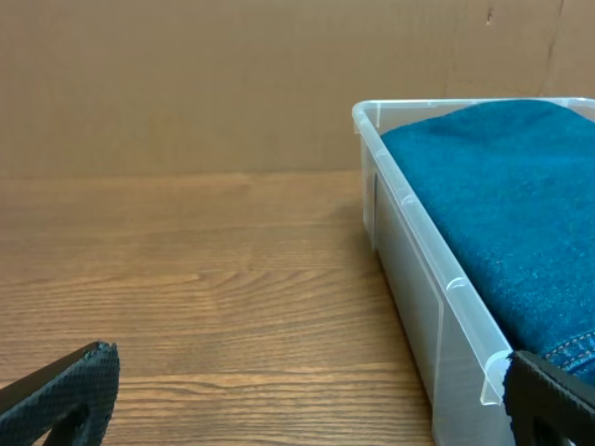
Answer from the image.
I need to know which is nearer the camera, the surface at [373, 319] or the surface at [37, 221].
the surface at [373, 319]
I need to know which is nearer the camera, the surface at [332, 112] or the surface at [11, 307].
the surface at [11, 307]
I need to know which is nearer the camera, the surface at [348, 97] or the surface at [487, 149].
the surface at [487, 149]
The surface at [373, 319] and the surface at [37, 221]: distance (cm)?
42.7cm
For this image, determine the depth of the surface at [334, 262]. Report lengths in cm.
41.7cm
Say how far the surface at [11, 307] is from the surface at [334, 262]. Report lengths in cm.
30.1cm
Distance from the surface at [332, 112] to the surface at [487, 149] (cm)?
27.9cm
